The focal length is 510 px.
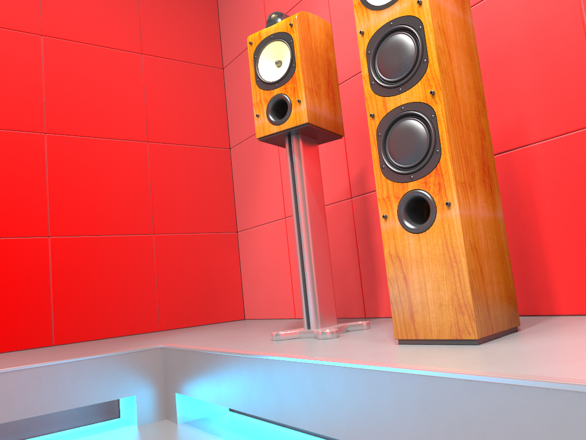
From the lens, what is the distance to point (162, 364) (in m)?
1.77

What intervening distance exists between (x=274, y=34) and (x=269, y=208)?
1.17 metres

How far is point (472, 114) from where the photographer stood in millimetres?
1206

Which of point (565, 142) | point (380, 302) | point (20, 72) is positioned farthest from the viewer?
point (20, 72)

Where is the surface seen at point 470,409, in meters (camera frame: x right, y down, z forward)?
(0.26, 0.28, 0.76)

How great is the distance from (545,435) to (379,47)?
0.91m

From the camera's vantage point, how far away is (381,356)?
1.02 m

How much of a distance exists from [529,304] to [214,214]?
5.95 feet

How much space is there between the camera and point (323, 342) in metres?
1.38

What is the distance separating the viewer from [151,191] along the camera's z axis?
8.83ft

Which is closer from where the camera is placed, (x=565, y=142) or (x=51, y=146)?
(x=565, y=142)

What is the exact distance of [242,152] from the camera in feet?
9.48

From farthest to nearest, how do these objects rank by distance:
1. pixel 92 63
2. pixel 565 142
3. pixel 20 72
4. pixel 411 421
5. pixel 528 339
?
pixel 92 63 → pixel 20 72 → pixel 565 142 → pixel 528 339 → pixel 411 421

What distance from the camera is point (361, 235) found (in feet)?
6.86

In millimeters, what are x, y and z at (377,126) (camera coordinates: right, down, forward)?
(206, -227, 1229)

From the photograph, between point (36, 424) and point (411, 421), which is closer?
point (411, 421)

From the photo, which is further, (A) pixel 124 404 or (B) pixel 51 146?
(B) pixel 51 146

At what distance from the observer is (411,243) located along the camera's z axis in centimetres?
116

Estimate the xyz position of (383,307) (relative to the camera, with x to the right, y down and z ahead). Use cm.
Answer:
(35, 34, 199)

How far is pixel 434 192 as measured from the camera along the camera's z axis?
1.12 m

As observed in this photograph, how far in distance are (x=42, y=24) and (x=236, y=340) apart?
6.26ft

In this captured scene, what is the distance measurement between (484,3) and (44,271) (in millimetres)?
2110

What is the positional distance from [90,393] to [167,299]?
3.37ft
